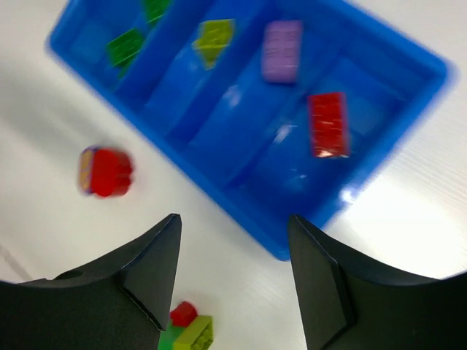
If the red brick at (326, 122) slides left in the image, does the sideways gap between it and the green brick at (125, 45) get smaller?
yes
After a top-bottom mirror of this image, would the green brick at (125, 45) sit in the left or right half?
left
